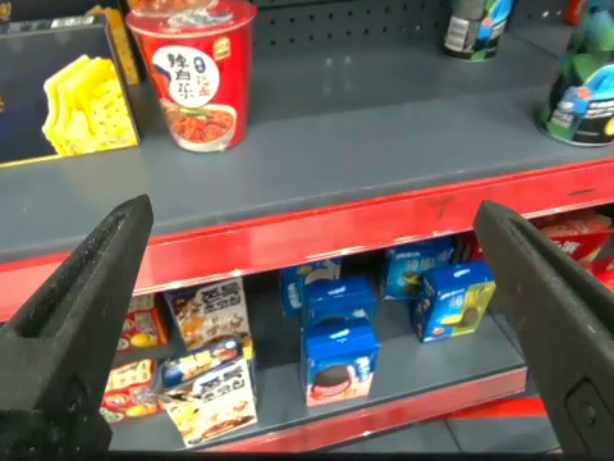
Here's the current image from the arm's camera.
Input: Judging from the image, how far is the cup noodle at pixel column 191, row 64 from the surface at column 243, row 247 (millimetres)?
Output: 140
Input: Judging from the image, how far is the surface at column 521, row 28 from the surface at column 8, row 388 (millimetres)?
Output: 691
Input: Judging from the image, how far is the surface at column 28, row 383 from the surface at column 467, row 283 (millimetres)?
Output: 633
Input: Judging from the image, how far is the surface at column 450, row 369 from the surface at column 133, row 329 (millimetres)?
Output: 499
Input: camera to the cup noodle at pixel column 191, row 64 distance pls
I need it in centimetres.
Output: 30.5
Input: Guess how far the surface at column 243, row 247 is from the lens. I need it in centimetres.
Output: 30.3
